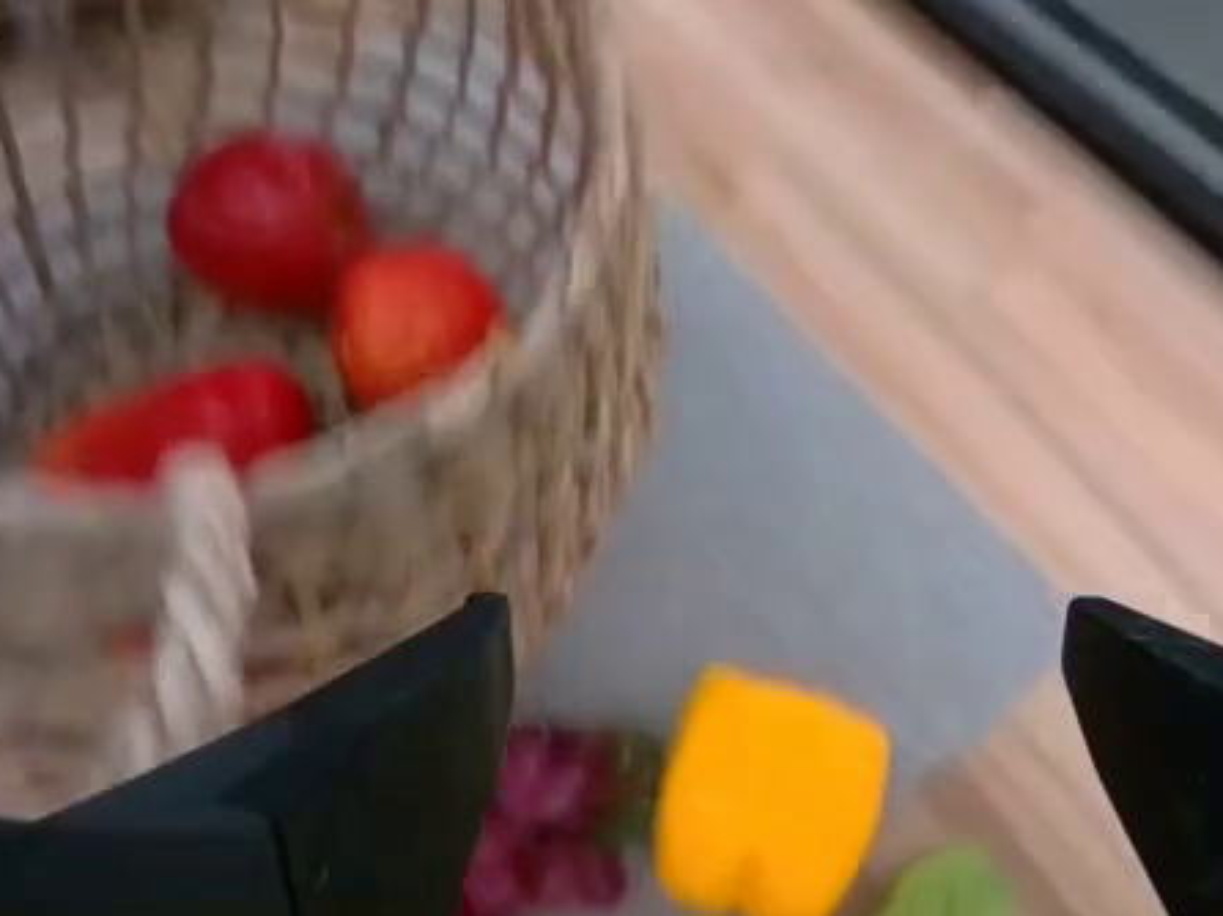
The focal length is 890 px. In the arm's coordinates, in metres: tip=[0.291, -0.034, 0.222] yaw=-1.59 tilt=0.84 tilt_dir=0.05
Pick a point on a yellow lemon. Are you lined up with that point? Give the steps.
Yellow lemon: at (769, 796)
Going straight down, the gripper lands at: (802, 809)
Gap right in the picture ≈ -0.010 m
Gap up in the picture ≈ 0.003 m
Picture right, in the arm's axes = (cos(yaw), sin(yaw)) = (cos(-1.59), sin(-1.59)) = (-0.019, -1.000)
Picture up, in the arm's axes = (-sin(yaw), cos(yaw)) = (1.000, -0.019)
Move = gap right × picture right + gap up × picture up = -0.010 × (-0.019, -1.000) + 0.003 × (1.000, -0.019) = (0.003, 0.010) m
Goal = tip + move = (0.291, -0.034) + (0.003, 0.010) = (0.294, -0.024) m
Length of the move = √(0.003² + 0.010²) = 0.010 m
Lined up (within 0.02 m)? 0.010 < 0.02, so yes
